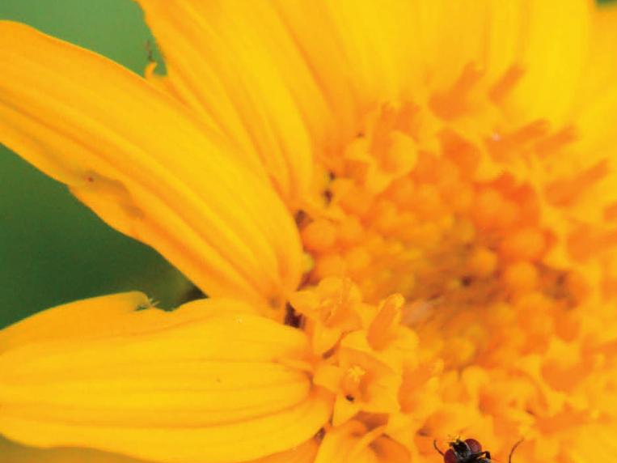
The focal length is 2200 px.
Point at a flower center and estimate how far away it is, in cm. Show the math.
Location: (462, 273)
Endpoints: (438, 97), (488, 445)
Span in the image = √((488 - 438)² + (445 - 97)²) = 352 px
Real span ≈ 1.3 cm
Distance = focal length · real span / span in the image = 2200 · 1.3 / 352 = 8.1 cm
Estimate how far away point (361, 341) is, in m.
0.075
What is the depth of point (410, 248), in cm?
8.1
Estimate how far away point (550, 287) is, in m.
0.083
